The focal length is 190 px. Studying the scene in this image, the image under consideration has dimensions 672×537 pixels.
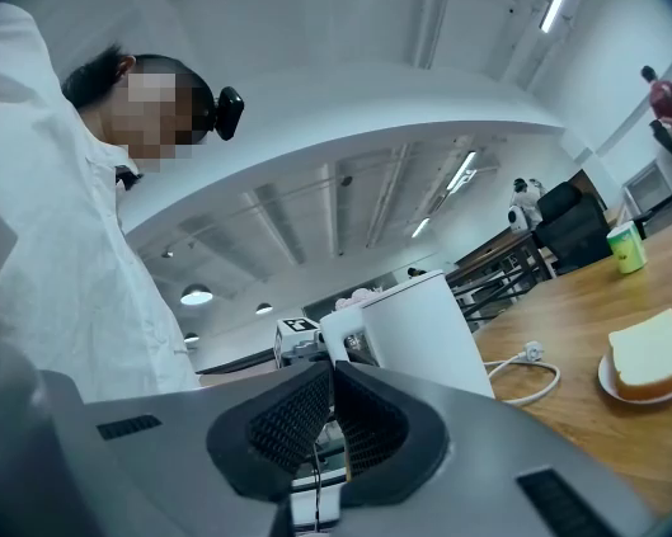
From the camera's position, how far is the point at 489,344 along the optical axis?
19.53 inches

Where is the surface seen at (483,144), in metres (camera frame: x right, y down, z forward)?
(3.299, -2.757, 3.222)

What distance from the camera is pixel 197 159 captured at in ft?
3.986

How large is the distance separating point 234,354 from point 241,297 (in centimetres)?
181.5

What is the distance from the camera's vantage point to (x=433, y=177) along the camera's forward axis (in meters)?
4.406

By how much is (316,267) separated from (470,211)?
5.252 metres

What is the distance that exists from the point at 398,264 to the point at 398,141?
16.878ft

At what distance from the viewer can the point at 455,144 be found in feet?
11.436

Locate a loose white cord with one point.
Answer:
(534, 352)

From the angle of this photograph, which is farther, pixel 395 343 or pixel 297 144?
pixel 297 144

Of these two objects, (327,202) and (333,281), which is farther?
(333,281)

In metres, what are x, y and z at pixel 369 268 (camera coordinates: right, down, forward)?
(1.072, 0.001, 6.163)

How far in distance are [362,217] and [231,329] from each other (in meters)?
5.193

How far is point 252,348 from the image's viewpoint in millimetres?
5278

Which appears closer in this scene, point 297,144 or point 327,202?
point 297,144

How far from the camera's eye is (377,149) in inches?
55.63

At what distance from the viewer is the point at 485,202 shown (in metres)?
4.690

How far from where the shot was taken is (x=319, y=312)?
5731 millimetres
